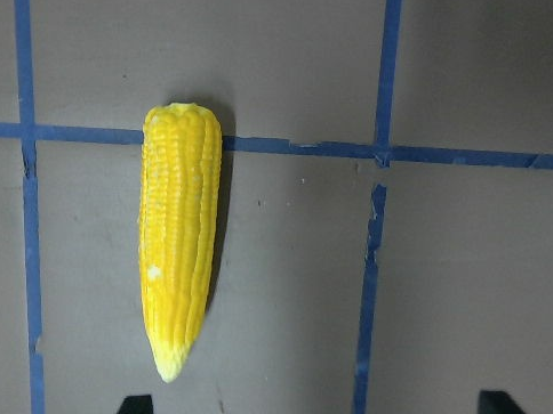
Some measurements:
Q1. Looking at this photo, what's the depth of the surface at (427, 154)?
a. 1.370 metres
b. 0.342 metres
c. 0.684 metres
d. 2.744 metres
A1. b

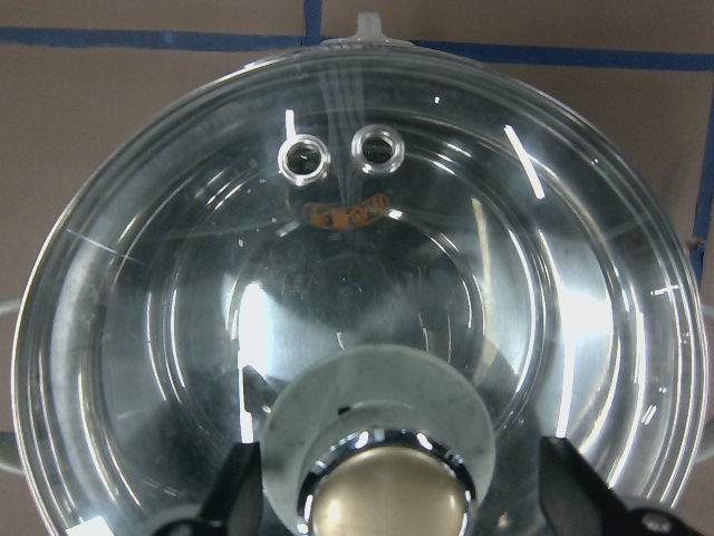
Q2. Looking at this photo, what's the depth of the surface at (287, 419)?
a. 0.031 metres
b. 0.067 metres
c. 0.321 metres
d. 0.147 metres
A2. d

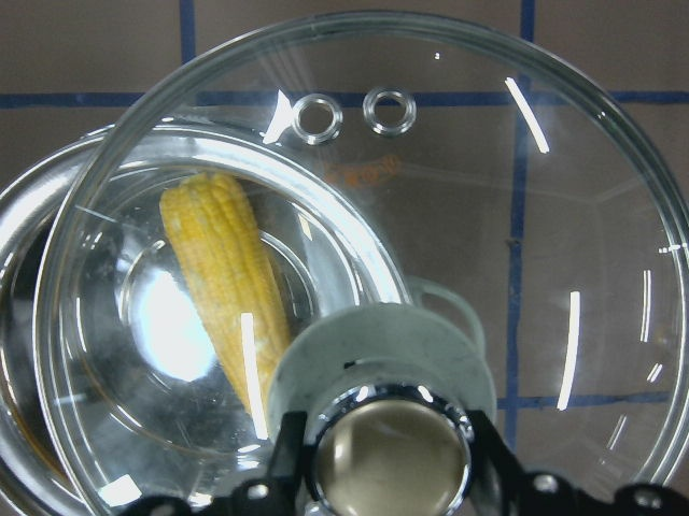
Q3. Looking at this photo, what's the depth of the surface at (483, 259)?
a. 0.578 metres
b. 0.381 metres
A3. b

